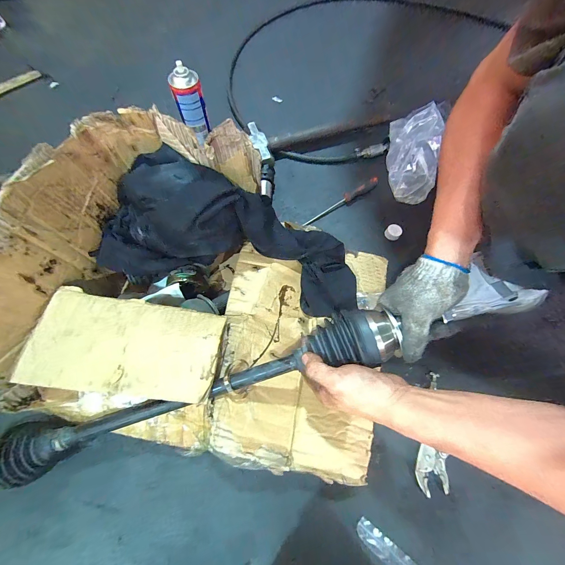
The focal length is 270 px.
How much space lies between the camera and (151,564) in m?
0.375

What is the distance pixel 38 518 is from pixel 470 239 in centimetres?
71.4

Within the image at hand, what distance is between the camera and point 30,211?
360 millimetres

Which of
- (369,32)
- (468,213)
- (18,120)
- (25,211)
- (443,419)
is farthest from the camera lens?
(369,32)

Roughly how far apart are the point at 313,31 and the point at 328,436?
1.406 m

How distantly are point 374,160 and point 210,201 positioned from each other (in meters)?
0.476

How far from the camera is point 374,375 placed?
11.88 inches

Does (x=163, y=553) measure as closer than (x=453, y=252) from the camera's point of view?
No

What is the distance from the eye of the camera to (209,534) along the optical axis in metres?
0.391

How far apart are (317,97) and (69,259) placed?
1357 millimetres

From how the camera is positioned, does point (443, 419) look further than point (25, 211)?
No

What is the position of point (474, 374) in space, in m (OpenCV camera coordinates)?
(0.418, 0.201, 0.584)

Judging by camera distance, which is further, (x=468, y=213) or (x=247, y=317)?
(x=247, y=317)

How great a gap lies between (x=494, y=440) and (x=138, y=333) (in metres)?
0.423

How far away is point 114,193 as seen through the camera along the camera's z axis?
18.56 inches

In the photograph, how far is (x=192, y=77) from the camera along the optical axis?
0.571 metres

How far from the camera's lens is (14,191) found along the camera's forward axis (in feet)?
1.117

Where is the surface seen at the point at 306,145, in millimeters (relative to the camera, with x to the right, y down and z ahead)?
(61, -355, 694)

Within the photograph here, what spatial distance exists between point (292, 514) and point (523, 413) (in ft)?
1.151

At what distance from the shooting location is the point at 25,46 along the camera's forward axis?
3.381 ft

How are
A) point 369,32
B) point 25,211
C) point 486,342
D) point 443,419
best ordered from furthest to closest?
point 369,32
point 486,342
point 25,211
point 443,419

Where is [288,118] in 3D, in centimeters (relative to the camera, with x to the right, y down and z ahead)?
(3.3, -87.8, 143.2)

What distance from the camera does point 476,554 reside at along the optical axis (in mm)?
389
